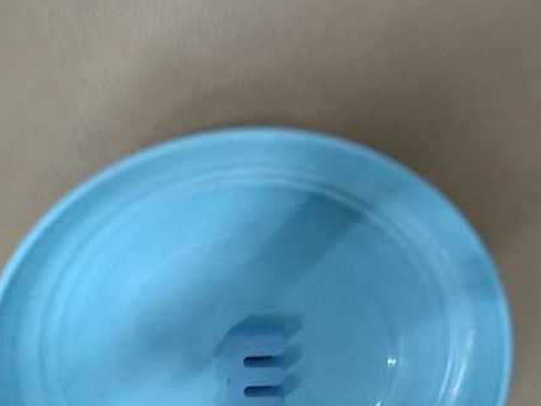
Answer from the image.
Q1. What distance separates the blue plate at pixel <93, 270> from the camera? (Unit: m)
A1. Estimated at 0.182 m.

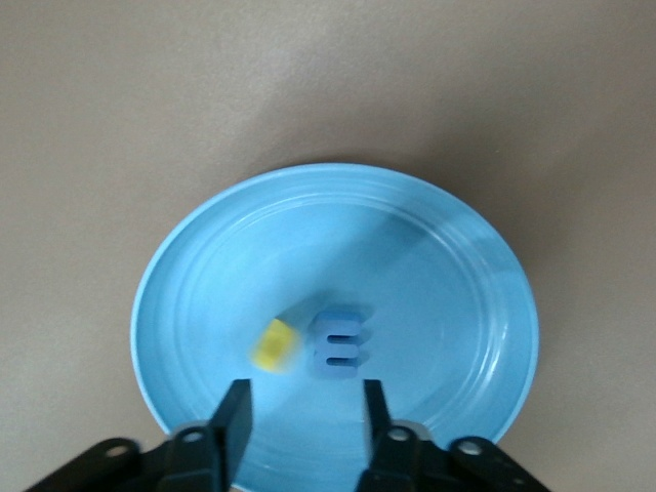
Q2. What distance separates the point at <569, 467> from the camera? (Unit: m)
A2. Estimated at 0.246 m.

